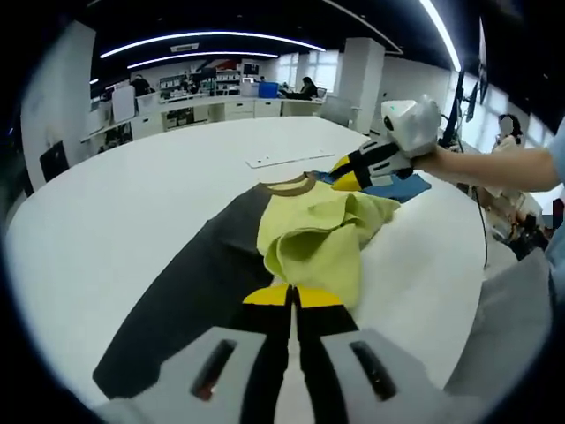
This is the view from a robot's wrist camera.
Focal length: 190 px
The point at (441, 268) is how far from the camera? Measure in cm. roughly 24.2cm
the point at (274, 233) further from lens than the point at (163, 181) no
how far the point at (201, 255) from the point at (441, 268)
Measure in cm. roughly 39.7cm
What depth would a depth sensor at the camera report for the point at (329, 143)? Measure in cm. roughly 66.5cm
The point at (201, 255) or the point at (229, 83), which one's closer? the point at (201, 255)
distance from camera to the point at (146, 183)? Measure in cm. roughly 35.6cm
